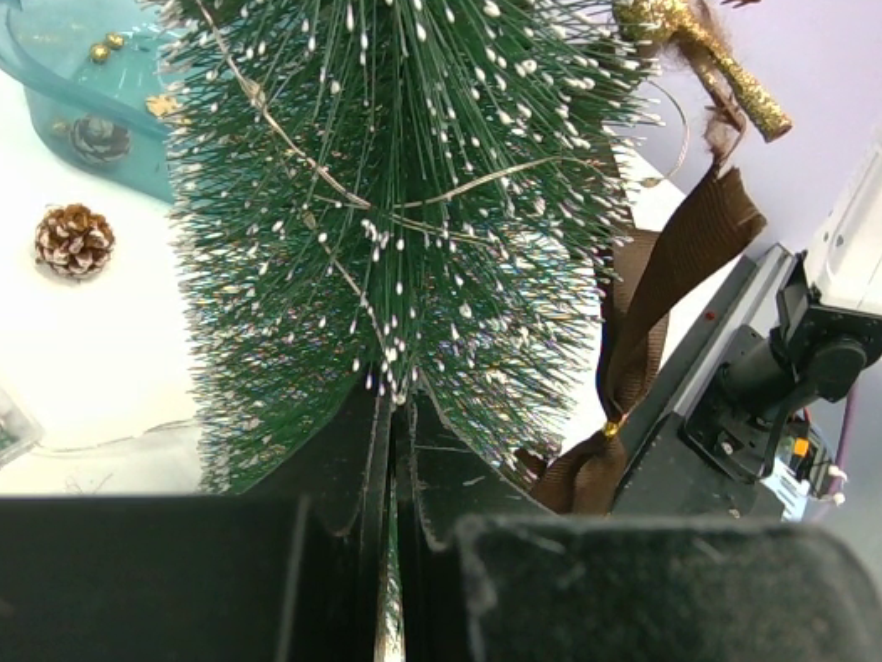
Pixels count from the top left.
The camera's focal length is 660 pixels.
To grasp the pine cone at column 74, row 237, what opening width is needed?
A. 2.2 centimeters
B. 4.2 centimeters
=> B
